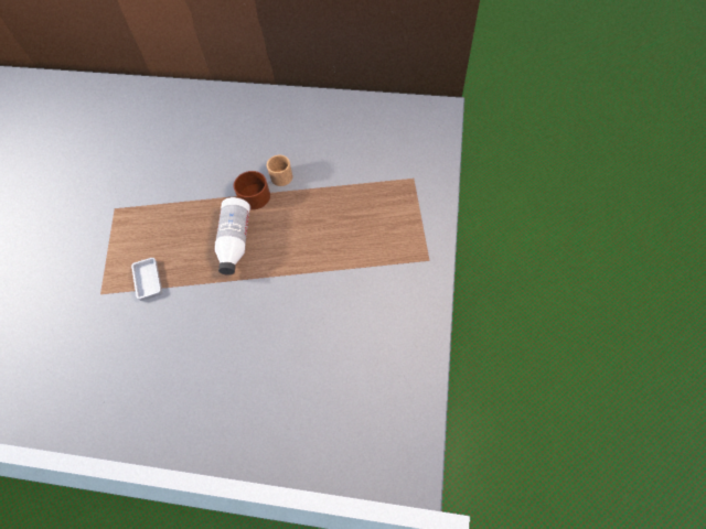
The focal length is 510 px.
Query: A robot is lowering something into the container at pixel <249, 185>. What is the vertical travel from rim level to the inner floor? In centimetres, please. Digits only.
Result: 4.1
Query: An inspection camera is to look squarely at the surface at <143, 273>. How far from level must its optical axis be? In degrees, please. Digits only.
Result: 90
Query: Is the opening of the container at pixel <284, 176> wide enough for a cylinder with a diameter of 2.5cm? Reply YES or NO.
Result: YES.
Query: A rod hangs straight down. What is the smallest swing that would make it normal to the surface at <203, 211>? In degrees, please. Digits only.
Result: 0
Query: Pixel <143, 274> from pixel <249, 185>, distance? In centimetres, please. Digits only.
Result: 28.0
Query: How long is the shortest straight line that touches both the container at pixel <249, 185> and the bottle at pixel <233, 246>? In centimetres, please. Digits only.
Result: 0.9
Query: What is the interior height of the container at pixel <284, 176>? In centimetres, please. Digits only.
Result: 4.1
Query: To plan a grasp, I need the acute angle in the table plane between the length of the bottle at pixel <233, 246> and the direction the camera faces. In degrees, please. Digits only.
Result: 5
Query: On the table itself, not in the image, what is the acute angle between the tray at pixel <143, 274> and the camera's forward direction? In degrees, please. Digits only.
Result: 15
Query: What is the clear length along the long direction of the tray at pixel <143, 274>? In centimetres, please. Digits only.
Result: 7.6
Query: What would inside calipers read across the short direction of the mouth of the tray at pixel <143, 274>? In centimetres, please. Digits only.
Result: 4.0
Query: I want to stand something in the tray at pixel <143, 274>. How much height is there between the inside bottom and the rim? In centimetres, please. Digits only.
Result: 1.0
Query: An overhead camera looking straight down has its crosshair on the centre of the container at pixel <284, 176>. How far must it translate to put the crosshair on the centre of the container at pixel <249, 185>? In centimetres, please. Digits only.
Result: 7.3
